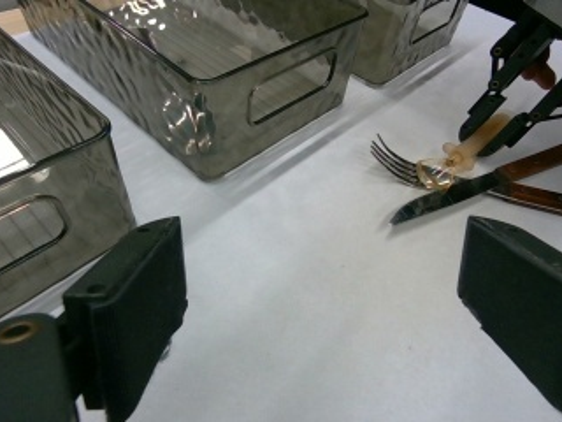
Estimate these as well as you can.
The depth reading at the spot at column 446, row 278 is 223 mm.
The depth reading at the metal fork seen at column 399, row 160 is 281 mm.
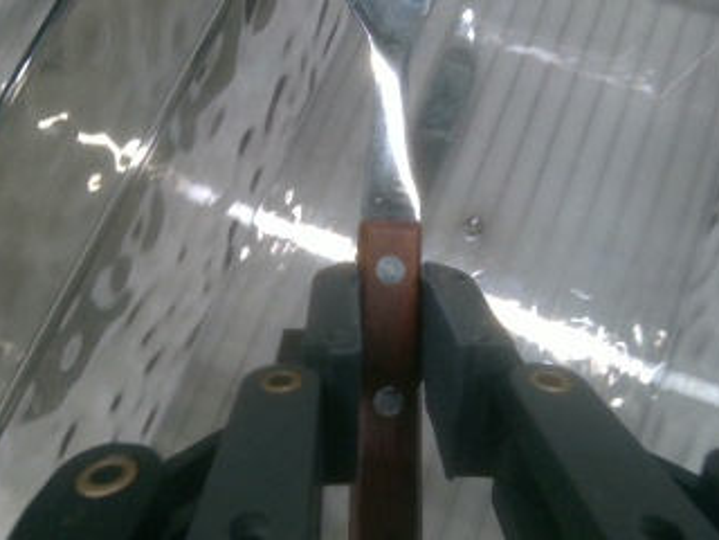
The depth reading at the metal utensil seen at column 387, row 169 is 88 mm.
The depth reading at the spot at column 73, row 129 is 128 mm.
